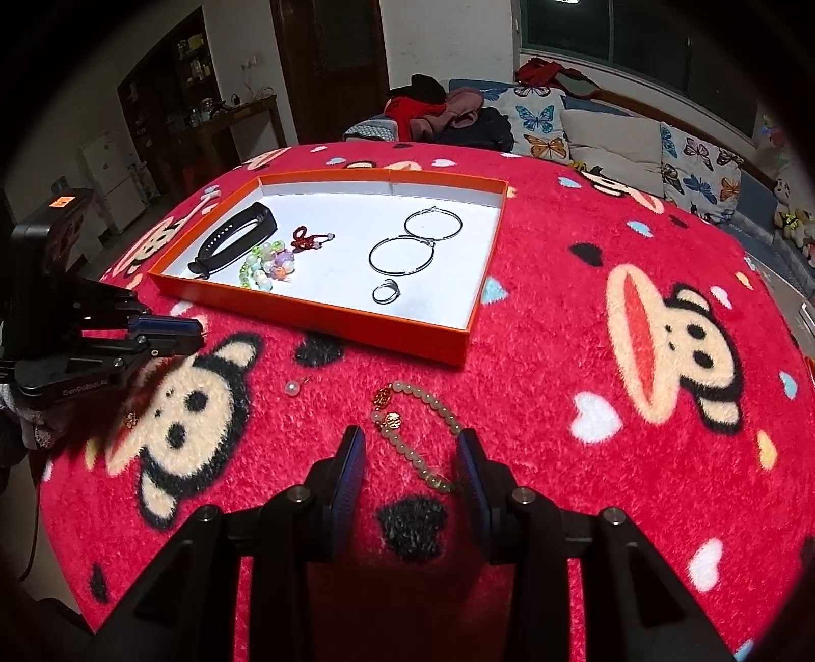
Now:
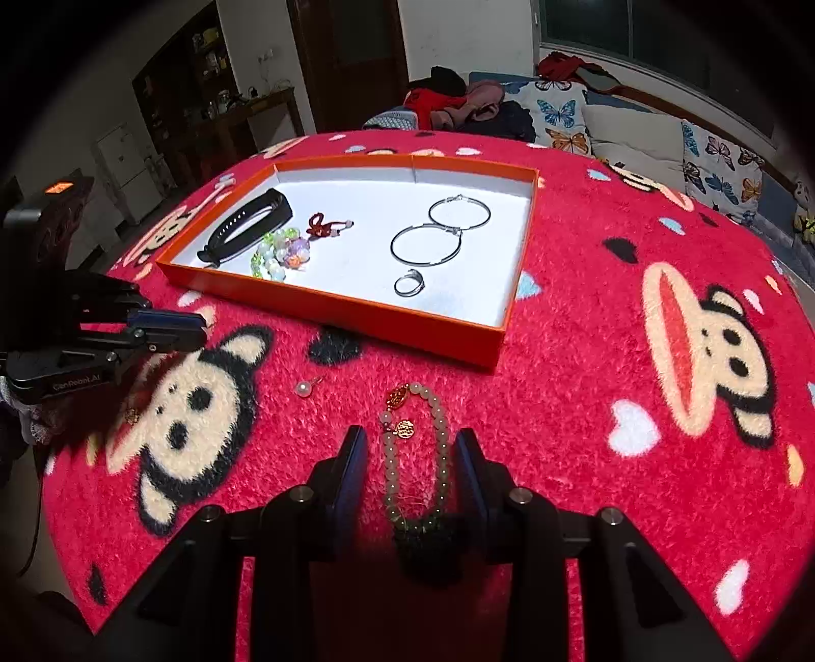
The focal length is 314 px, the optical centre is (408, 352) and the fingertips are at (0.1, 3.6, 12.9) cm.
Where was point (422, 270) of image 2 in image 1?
[397, 279]
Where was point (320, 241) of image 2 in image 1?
[304, 253]
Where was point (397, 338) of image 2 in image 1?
[375, 341]
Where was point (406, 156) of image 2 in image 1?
[384, 170]
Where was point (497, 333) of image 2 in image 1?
[463, 335]
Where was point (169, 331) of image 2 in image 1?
[170, 336]
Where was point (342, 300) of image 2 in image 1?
[325, 308]
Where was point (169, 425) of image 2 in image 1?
[168, 427]
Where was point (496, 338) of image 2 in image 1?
[463, 339]
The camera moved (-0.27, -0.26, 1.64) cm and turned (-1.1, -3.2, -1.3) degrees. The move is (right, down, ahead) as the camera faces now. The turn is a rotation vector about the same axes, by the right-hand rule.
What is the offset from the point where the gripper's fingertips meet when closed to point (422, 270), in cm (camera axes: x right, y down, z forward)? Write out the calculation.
In image 1: (397, 279)
Lens distortion: small
With the camera's turn undone = (397, 279) rotated by (1.1, 3.2, 1.3) degrees = (416, 273)
Shift in x = 416 − 422 = -6 px, too small to triangulate
Depth by eye ≈ 17.5 cm
Right of the camera = (x − centre x) × depth / focal length = (422 − 408) × 17.5 / 314 = 0.8 cm
Down from the camera = (y − centre y) × depth / focal length = (270 − 352) × 17.5 / 314 = -4.6 cm
From the fingertips = (right, down, depth) − fingertips = (0.8, -4.6, 17.5) − (0.1, 3.6, 12.9) = (0.7, -8.2, 4.6) cm
Between the fingers? no
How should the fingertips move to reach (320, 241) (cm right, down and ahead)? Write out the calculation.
In image 1: (304, 253)
Lens distortion: small
With the camera's turn undone = (304, 253) rotated by (1.1, 3.2, 1.3) degrees = (325, 246)
Shift in x = 325 − 320 = 5 px, too small to triangulate
Depth by eye ≈ 20.7 cm
Right of the camera ≈ -6.3 cm
Down from the camera ≈ -7.9 cm
From the fingertips = (right, down, depth) − fingertips = (-6.3, -7.9, 20.7) − (0.1, 3.6, 12.9) = (-6.4, -11.5, 7.8) cm
Between the fingers? no
